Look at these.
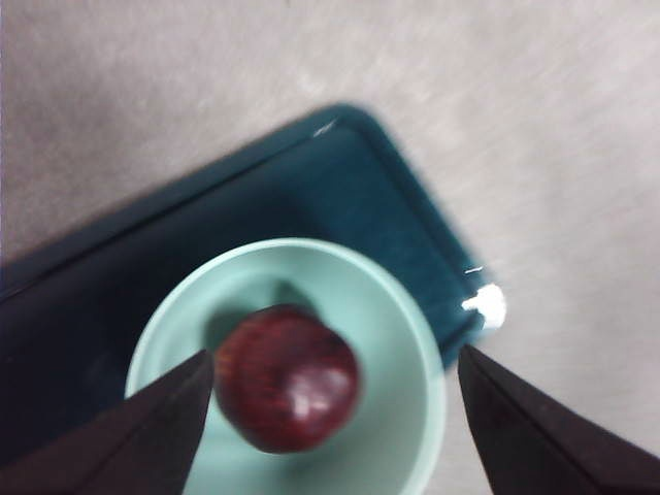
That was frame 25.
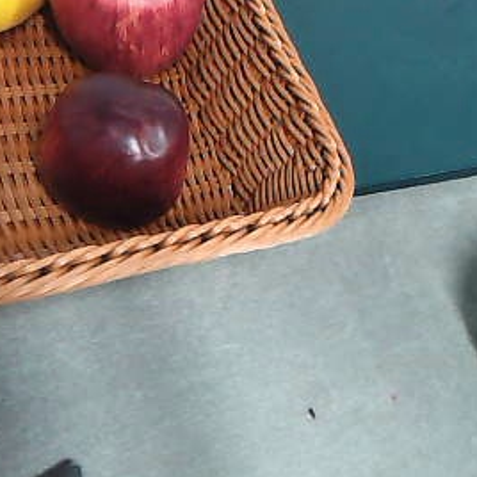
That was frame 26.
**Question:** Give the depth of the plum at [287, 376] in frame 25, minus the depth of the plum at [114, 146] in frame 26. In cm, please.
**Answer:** -14.4 cm

